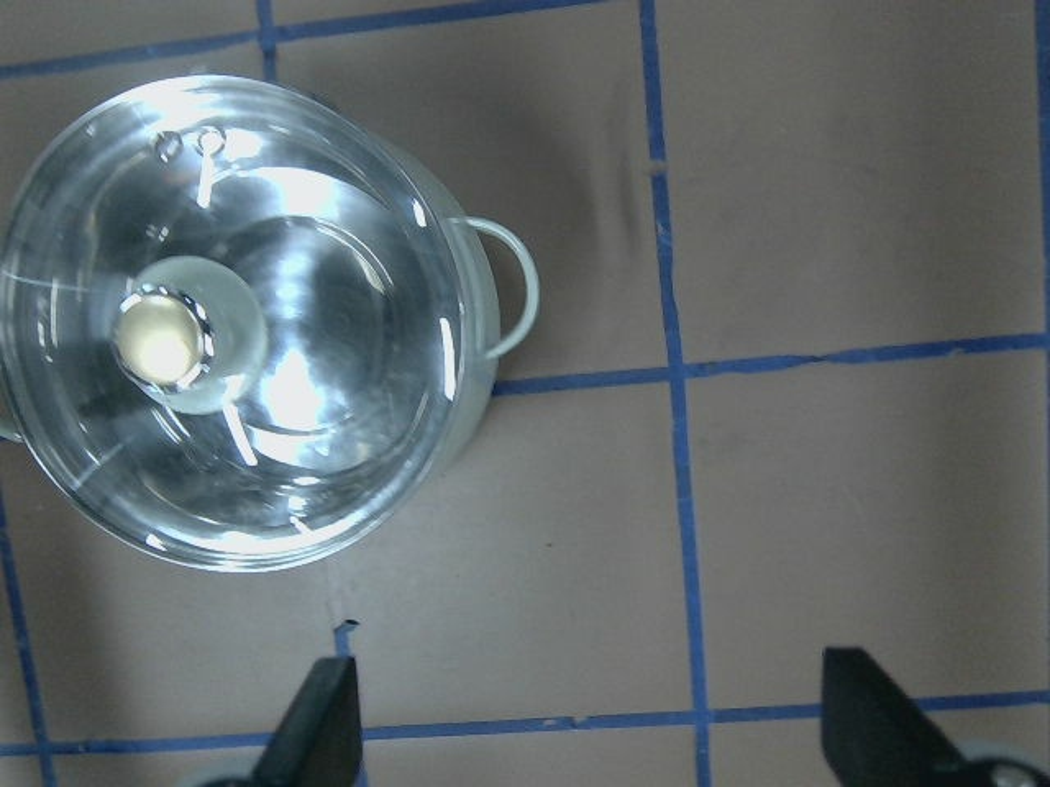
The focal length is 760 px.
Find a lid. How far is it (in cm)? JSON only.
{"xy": [232, 328], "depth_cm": 32.9}
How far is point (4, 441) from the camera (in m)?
0.529
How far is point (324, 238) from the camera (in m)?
0.455
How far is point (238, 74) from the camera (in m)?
0.486
